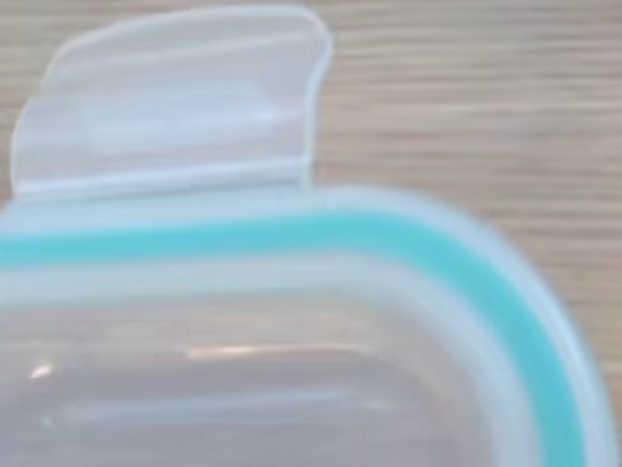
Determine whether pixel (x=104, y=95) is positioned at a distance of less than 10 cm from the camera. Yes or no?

no

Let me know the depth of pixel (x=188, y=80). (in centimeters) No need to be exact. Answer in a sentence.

Relative to the camera, pixel (x=188, y=80) sits at a depth of 29 cm.

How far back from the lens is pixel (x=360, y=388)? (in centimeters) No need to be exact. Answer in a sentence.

From the viewpoint of this photo, pixel (x=360, y=388) is 27 cm away.

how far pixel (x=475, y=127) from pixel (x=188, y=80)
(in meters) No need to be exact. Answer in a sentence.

The distance of pixel (x=475, y=127) from pixel (x=188, y=80) is about 0.06 m.

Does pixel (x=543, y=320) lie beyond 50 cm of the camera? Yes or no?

no

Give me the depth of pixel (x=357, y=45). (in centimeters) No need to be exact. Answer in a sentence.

Relative to the camera, pixel (x=357, y=45) sits at a depth of 29 cm.

